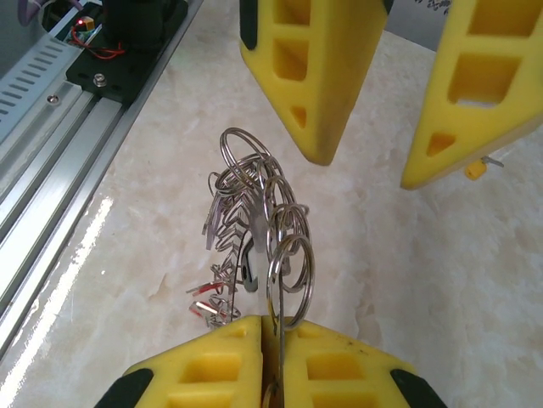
**The surface at 412,153 vs the surface at 164,347, which is nearer the lens?**
the surface at 412,153

**Which is at a greater distance from the camera, the surface at 445,80 or the surface at 313,136?**
the surface at 313,136

**How far from the camera would you say the surface at 268,343 is in centimetres?**
8.0 centimeters

**How far into the scene is the surface at 338,108, counting from the camera in centimetres?**
9.8 centimeters

**Tell me the distance from the viewpoint to the surface at 242,144. Use centimetres.**
37.2 centimeters

**Please give distance of the surface at 313,136 from the surface at 242,144. Use centimetres.**
29.0 centimeters

**Please determine how far apart the surface at 268,343 and the surface at 338,108 are. Use centimetres.**
6.7 centimeters

